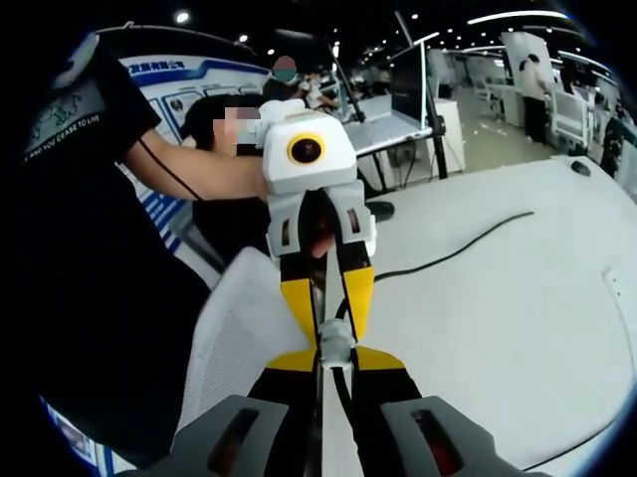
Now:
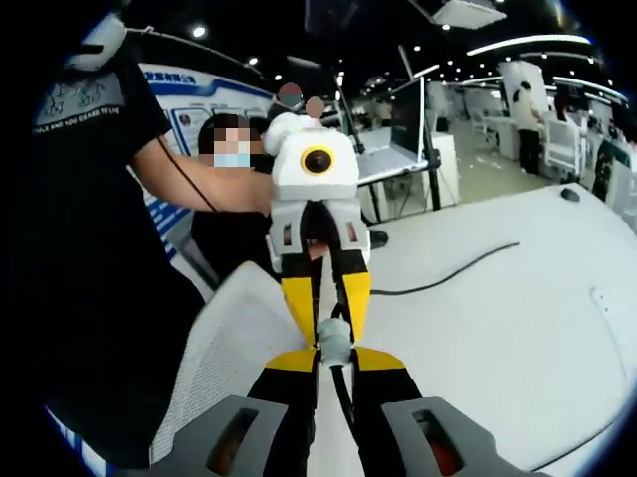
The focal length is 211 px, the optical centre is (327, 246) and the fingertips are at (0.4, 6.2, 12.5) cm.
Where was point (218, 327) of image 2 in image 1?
[224, 316]
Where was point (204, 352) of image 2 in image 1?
[212, 344]
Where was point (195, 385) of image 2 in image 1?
[206, 379]
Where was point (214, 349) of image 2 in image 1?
[222, 338]
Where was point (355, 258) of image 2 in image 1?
[358, 252]
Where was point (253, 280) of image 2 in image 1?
[255, 266]
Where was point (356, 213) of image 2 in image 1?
[359, 197]
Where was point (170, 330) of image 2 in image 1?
[177, 323]
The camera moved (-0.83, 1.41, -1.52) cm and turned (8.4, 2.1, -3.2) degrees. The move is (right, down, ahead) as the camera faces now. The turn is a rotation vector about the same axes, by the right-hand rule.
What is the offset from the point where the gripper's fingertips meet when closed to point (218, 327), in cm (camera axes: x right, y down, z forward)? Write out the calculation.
In image 1: (224, 316)
Lens distortion: too large to triangulate
Estimated depth ≈ 25.7 cm
Right of the camera ≈ -15.6 cm
Down from the camera ≈ 11.5 cm
Offset = (right, down, depth) - fingertips = (-15.6, 11.5, 25.7) - (0.4, 6.2, 12.5) = (-16.0, 5.3, 13.2) cm
Between the fingers? no
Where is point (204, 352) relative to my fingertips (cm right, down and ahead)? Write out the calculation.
In image 1: (212, 344)
Lens distortion: too large to triangulate
Estimated depth ≈ 22.2 cm
Right of the camera ≈ -16.5 cm
Down from the camera ≈ 14.2 cm
Offset = (right, down, depth) - fingertips = (-16.5, 14.2, 22.2) - (0.4, 6.2, 12.5) = (-16.9, 8.0, 9.7) cm
Between the fingers? no
